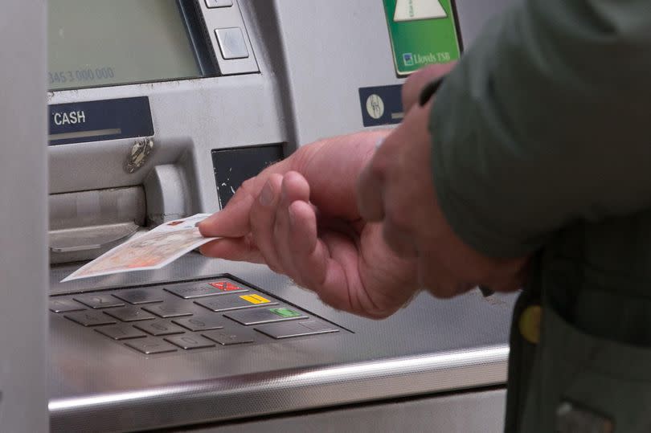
**Question:** how far the cash dispenser slot at pixel (x=93, y=222) from the blue sign label at pixel (x=100, y=120)
**Answer:** 6.0 cm

**Question:** Which has more distance from the camera: the metal keypad panel at pixel (x=190, y=316) or the blue sign label at pixel (x=100, y=120)?
**Answer:** The blue sign label

**Question:** Find the distance between the surface at (x=613, y=2) and the banknote at pixel (x=148, y=249).
**Answer:** 34.5 cm

